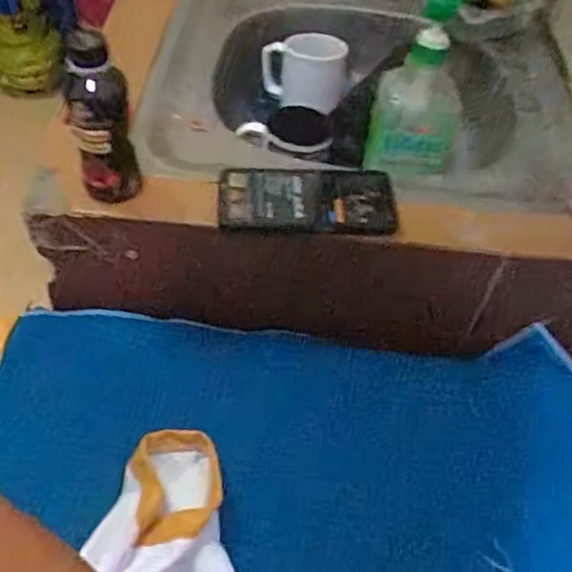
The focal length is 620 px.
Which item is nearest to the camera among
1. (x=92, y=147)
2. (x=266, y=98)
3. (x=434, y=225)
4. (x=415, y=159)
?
(x=92, y=147)

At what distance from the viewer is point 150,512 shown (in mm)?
506

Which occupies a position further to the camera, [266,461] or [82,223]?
[266,461]

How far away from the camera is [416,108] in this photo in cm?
65.3

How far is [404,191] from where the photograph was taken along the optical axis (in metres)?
0.617

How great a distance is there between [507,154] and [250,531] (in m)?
0.501

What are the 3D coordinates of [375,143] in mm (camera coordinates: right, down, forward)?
(103, -163, 714)

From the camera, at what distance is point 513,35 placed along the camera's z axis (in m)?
0.894

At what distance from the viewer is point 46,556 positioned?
311mm

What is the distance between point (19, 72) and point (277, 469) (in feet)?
6.664

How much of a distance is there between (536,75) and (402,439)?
54.1cm

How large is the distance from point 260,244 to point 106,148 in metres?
0.162

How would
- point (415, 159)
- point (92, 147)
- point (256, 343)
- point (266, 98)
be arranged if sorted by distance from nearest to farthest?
point (92, 147)
point (256, 343)
point (415, 159)
point (266, 98)

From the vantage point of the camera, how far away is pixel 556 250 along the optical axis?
0.593 meters

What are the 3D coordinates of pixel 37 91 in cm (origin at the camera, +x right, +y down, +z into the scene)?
(-87.0, -68.1, 218.4)

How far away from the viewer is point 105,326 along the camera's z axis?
0.648 m

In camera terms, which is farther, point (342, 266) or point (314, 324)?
point (314, 324)

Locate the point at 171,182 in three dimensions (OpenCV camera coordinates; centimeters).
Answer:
(-12.8, -11.6, 70.1)

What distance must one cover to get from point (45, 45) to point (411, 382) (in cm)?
197.5

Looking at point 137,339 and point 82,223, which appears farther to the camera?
point 137,339

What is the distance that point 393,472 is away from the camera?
0.653 metres

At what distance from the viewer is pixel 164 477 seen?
53.6 cm

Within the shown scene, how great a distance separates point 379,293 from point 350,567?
0.925ft
